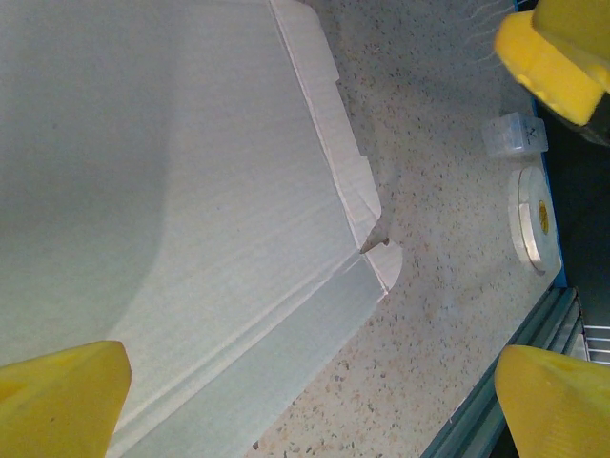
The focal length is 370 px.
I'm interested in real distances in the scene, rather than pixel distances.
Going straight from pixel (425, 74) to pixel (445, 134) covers 46 mm.
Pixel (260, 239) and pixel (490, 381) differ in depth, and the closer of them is pixel (260, 239).
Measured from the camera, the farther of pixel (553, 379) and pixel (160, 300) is pixel (160, 300).
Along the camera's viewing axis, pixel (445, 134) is 283 mm out.
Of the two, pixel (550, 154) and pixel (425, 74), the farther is pixel (550, 154).
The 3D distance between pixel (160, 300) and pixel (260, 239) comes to 44 mm.
